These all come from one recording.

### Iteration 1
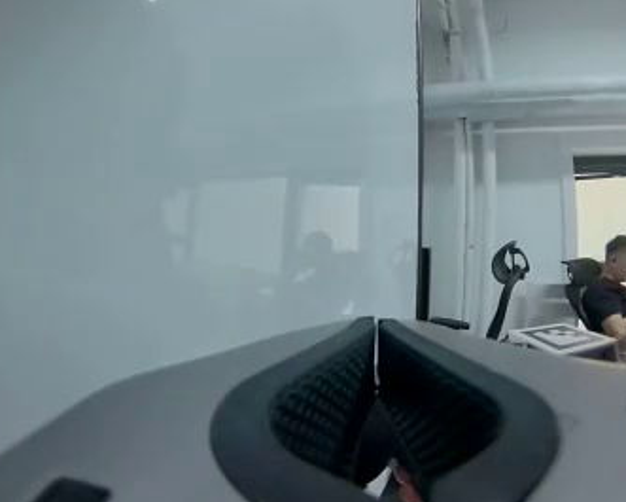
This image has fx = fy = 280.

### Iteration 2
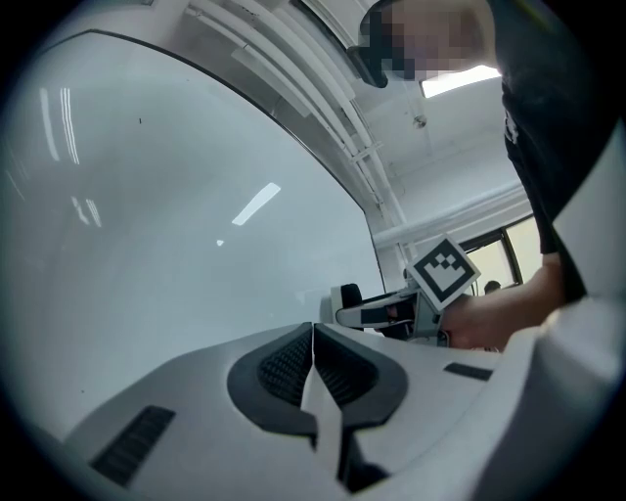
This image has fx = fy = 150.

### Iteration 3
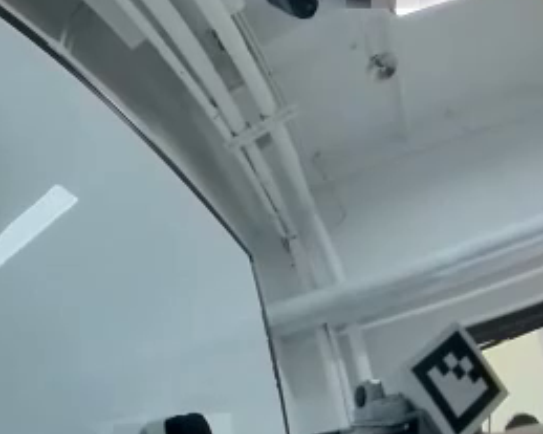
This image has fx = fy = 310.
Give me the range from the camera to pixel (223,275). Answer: About 55.2 centimetres.
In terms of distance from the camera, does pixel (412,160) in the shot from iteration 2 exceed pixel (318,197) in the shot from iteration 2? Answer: Yep.
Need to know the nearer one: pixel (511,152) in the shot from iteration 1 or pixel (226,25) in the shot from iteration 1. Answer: Pixel (226,25) in the shot from iteration 1.
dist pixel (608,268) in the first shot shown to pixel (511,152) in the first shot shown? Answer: About 101.2 centimetres.
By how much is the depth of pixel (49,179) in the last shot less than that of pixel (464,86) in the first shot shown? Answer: 107.5 centimetres.
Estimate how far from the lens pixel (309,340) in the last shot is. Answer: About 229.7 centimetres.
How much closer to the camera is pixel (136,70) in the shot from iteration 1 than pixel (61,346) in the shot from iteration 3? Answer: 8.6 centimetres.
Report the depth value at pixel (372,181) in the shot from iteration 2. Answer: About 181.4 centimetres.
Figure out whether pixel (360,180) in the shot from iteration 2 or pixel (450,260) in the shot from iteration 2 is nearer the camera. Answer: Pixel (450,260) in the shot from iteration 2.
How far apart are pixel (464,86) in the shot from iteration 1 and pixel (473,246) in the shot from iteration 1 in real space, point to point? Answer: About 104.6 centimetres.
